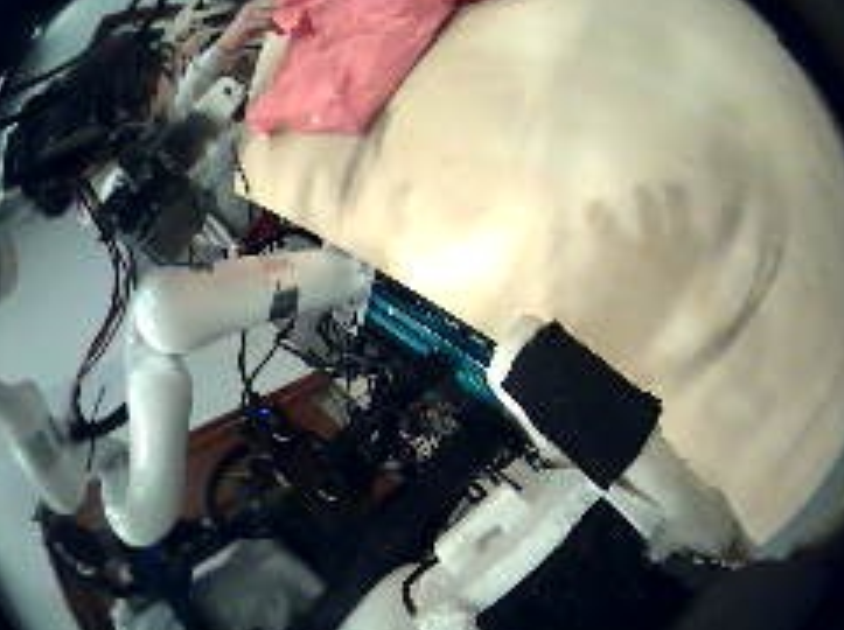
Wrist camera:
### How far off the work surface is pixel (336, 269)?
0.0 cm

